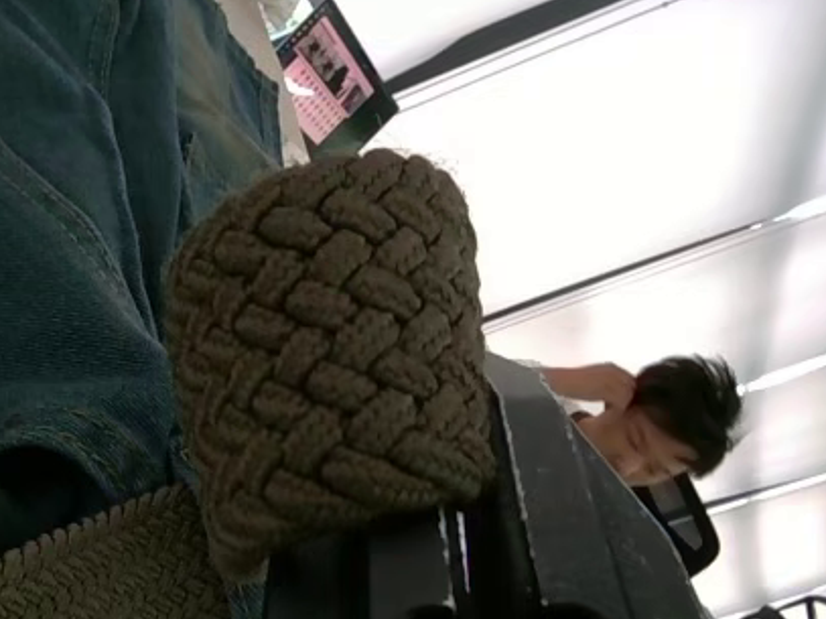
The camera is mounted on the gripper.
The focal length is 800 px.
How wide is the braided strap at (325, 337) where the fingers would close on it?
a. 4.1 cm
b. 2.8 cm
b
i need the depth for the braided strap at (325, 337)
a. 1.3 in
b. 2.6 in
b
